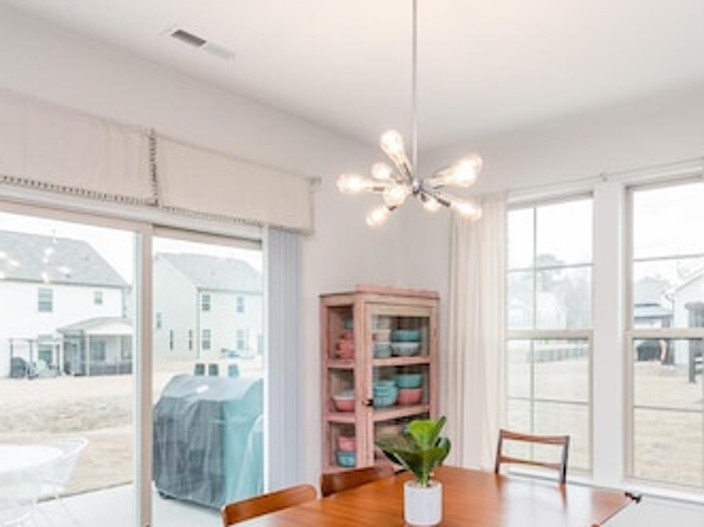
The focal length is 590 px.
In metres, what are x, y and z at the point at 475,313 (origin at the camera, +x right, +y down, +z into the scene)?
(0.86, 0.36, 4.00)

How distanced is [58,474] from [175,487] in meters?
0.61

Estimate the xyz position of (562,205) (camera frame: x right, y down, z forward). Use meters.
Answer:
(1.43, -0.38, 3.94)

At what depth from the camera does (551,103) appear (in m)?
3.59

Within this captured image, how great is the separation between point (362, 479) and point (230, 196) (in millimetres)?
1719

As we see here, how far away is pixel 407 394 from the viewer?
3.94 metres

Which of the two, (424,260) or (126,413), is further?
(424,260)

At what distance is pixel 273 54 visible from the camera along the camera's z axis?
122 inches

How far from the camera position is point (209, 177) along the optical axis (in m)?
3.33

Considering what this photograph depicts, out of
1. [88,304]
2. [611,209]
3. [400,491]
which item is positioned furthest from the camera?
[611,209]

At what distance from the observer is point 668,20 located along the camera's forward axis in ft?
8.70

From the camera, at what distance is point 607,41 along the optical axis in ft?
9.37

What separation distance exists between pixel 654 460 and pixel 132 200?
327cm

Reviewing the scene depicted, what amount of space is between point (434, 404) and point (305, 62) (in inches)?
93.6

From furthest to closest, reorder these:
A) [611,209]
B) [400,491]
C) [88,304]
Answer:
[611,209] → [88,304] → [400,491]

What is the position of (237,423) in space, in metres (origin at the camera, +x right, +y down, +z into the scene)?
(-0.68, 0.98, 3.50)

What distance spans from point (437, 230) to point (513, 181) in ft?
2.19

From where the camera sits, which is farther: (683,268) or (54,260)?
(683,268)

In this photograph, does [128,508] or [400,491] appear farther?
[128,508]

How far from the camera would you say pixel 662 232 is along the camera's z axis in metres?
3.50

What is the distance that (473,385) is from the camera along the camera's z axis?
394cm

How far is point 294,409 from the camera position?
3.62 m

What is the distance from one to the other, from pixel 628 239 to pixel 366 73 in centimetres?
188
